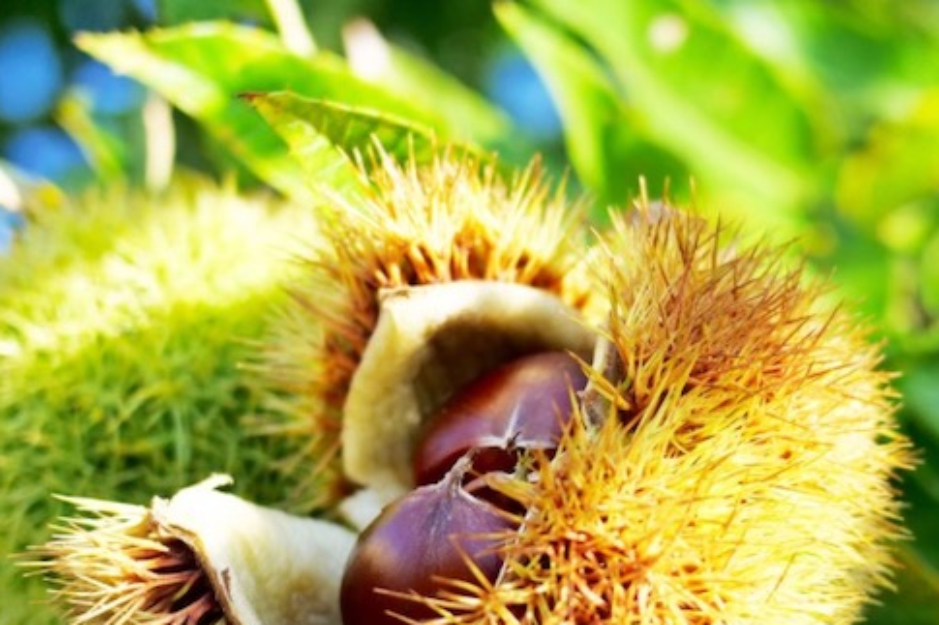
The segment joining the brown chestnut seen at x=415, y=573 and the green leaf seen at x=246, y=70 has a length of 84 mm.
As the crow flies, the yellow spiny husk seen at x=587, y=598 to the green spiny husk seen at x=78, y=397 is 86 mm.
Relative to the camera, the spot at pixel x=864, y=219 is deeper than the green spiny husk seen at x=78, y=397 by 100 mm.
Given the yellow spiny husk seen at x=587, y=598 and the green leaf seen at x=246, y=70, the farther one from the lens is the green leaf.
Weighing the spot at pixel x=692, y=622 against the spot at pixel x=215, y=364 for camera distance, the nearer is the spot at pixel x=692, y=622.
